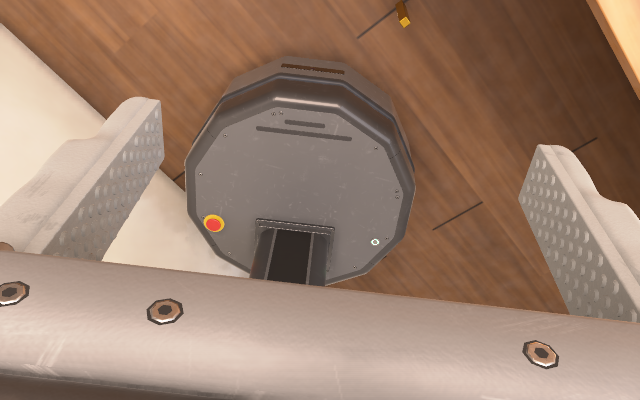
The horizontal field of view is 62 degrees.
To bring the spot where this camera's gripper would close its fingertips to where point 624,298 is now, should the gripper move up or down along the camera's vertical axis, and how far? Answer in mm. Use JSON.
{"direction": "down", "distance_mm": 34}

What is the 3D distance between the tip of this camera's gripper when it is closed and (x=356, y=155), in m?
0.957

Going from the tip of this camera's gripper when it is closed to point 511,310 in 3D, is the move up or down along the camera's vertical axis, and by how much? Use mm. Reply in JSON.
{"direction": "down", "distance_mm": 31}

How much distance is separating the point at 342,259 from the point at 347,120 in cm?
35.9

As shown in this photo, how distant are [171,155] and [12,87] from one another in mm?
401

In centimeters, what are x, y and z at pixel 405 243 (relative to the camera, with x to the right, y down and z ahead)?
(24.9, 12.7, 155.9)

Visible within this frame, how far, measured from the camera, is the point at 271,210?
120.3cm

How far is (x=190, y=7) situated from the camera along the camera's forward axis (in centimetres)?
122.3

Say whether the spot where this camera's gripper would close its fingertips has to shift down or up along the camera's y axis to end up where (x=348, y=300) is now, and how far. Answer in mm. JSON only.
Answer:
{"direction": "down", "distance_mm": 29}

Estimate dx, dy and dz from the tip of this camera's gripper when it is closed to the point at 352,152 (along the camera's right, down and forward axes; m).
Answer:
(0.060, -0.083, 0.948)

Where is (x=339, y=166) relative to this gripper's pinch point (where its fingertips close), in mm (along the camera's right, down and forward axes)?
(33, -56, 968)

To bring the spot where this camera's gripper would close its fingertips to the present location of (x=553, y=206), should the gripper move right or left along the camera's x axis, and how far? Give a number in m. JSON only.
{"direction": "right", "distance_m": 0.054}

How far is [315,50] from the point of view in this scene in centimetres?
126.1

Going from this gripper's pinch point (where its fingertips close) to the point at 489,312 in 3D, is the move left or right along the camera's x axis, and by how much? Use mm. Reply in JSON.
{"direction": "right", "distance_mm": 17}

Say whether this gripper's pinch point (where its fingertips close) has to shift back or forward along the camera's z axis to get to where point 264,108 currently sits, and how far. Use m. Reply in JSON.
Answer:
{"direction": "forward", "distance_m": 0.906}

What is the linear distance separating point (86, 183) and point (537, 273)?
64.75 inches

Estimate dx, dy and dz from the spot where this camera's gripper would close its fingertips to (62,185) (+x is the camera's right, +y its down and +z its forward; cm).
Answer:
(-6.3, 1.2, -4.9)

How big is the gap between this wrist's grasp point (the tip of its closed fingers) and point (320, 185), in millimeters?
996

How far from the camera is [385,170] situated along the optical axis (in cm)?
113.0

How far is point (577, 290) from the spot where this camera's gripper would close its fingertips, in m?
0.074
